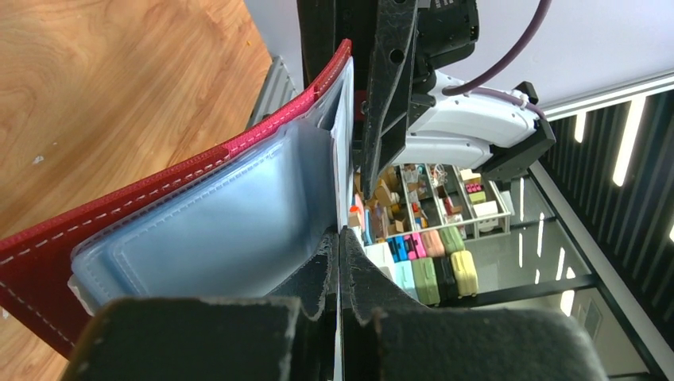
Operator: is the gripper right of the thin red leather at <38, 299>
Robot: Yep.
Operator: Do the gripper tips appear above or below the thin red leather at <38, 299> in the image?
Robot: Above.
